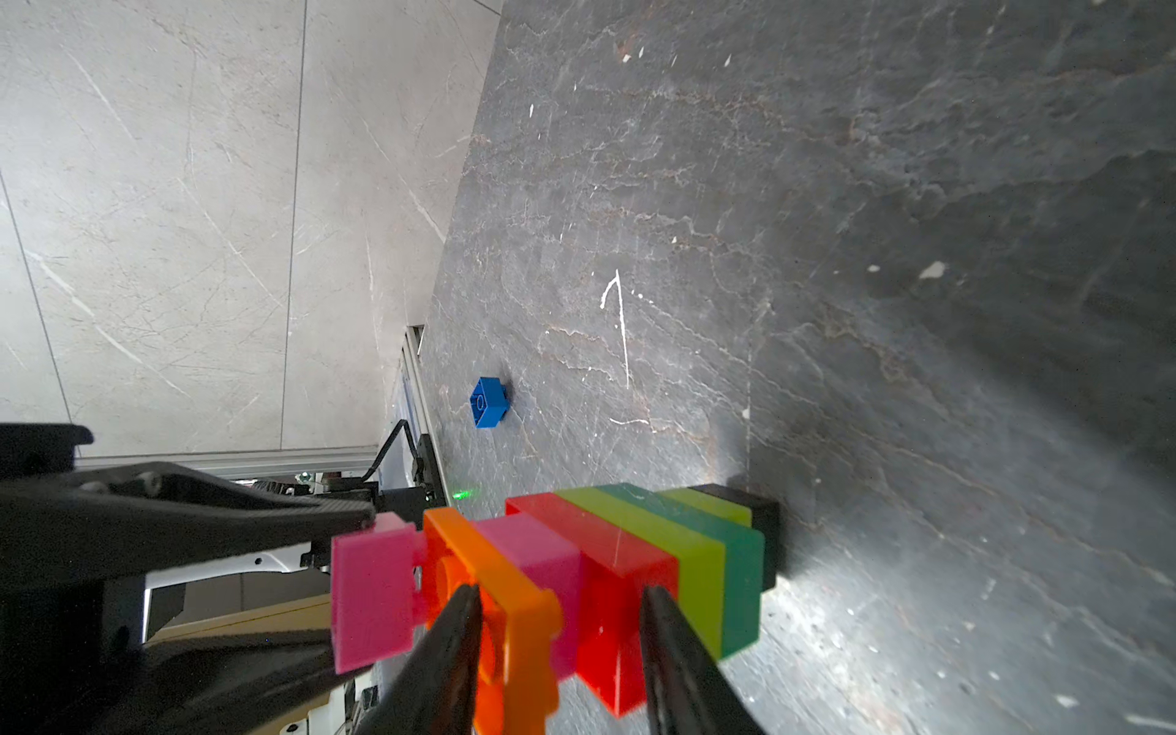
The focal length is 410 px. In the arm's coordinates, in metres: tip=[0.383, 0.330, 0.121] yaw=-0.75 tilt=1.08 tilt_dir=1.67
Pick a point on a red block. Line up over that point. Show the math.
Red block: at (635, 558)
Spot straight below the gripper: (570, 603)
Offset right in the picture ≈ -0.008 m (as if seen from straight overhead; perspective puts the point's pixel right of the landing spot)
Offset up in the picture ≈ 0.004 m
Picture right, in the arm's axes = (cos(yaw), sin(yaw)) = (cos(-0.75), sin(-0.75)) = (0.732, -0.682)
Picture up, in the arm's axes = (-sin(yaw), cos(yaw)) = (0.682, 0.732)
Move = offset right · picture right + offset up · picture up = -0.008 · (0.732, -0.682) + 0.004 · (0.682, 0.732) = (-0.003, 0.008) m
New position = tip + move = (0.383, 0.330) + (-0.003, 0.008) = (0.380, 0.338) m
Distance to move = √((-0.003)² + 0.008²) = 0.009 m
Lined up already (within 0.02 m)? 0.009 < 0.02, so yes
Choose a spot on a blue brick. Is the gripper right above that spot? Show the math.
Blue brick: at (488, 402)
Spot straight below the gripper: (570, 603)
Offset right in the picture ≈ -0.252 m
Offset up in the picture ≈ 0.064 m
Picture right, in the arm's axes = (cos(yaw), sin(yaw)) = (cos(-0.75), sin(-0.75)) = (0.732, -0.682)
Picture up, in the arm's axes = (-sin(yaw), cos(yaw)) = (0.682, 0.732)
Move = offset right · picture right + offset up · picture up = -0.252 · (0.732, -0.682) + 0.064 · (0.682, 0.732) = (-0.141, 0.219) m
New position = tip + move = (0.383, 0.330) + (-0.141, 0.219) = (0.242, 0.549) m
Distance to move = √((-0.141)² + 0.219²) = 0.260 m
Lined up (within 0.02 m)? 0.260 ≥ 0.02, so no
